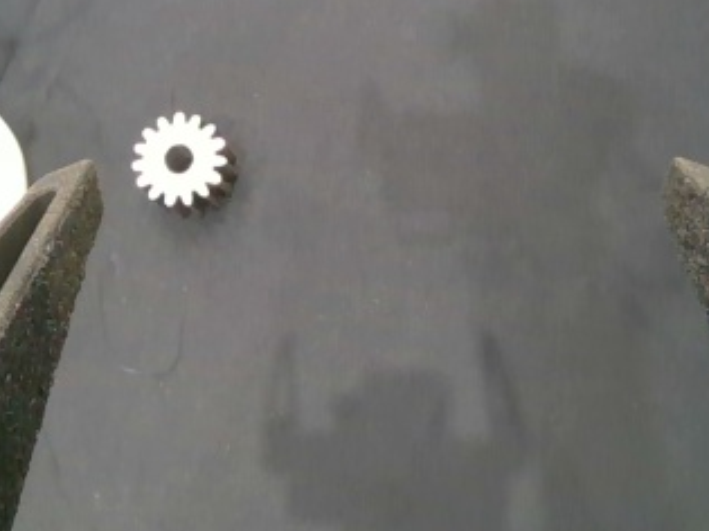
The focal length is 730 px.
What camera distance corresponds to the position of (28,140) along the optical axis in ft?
1.344

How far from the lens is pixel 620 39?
0.401m

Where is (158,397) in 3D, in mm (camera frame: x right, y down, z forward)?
(-105, 70, 391)

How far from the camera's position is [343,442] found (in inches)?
15.14

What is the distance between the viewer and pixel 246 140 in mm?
404

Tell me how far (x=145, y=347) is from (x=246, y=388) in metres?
0.060

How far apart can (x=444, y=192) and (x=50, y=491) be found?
26.4 cm

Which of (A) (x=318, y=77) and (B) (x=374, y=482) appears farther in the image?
(A) (x=318, y=77)

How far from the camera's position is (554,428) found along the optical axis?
38.1cm

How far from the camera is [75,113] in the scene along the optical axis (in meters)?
0.410

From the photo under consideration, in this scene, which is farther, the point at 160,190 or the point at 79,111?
the point at 79,111

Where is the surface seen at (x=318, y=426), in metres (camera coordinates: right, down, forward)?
(-0.020, 0.083, 0.386)

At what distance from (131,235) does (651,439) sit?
29.2 centimetres

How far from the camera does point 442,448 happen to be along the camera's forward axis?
0.382 m

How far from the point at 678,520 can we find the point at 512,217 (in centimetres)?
16.9

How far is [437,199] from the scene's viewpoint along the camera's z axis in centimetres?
39.6

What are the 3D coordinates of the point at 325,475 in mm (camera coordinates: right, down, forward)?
(-16, 108, 383)

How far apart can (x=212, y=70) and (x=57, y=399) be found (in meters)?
0.202

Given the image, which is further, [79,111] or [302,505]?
[79,111]

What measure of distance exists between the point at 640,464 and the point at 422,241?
0.154 meters

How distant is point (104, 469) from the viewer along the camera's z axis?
0.388 meters
